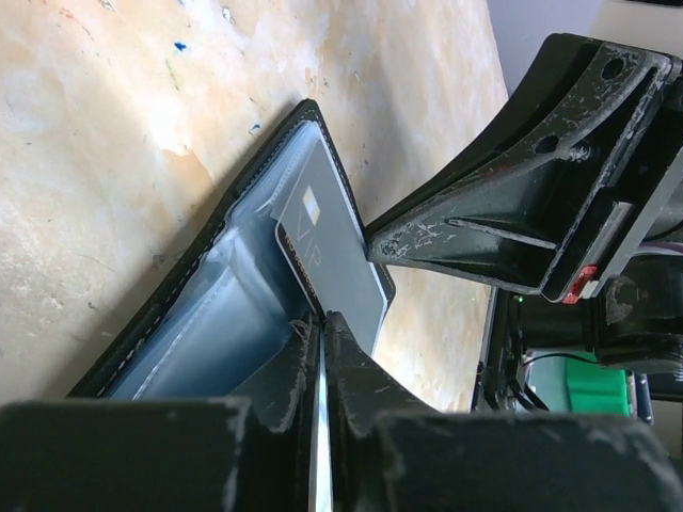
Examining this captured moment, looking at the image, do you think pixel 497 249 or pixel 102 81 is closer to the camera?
pixel 102 81

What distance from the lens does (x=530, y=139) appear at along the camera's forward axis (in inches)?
7.10

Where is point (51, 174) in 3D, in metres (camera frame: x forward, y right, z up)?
(0.094, -0.061, 0.017)

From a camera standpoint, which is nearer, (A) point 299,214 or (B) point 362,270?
(A) point 299,214

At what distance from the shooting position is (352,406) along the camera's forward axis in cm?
7.4

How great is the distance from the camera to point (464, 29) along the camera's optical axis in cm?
37.8

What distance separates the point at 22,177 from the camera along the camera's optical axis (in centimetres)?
8.9

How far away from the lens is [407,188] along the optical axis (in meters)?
0.258

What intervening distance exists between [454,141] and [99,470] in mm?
339

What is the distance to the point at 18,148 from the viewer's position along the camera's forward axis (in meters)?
0.088

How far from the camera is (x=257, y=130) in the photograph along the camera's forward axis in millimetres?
151

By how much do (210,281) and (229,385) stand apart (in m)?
0.029

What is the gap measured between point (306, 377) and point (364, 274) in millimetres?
105

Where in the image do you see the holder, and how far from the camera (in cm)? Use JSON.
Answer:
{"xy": [183, 309], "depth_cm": 11.4}

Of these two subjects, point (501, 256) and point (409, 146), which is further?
point (409, 146)

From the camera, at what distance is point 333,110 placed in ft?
0.637

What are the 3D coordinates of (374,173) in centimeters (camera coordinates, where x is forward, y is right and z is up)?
(22.4, 1.5, 4.0)

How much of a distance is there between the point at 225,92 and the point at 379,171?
105 mm
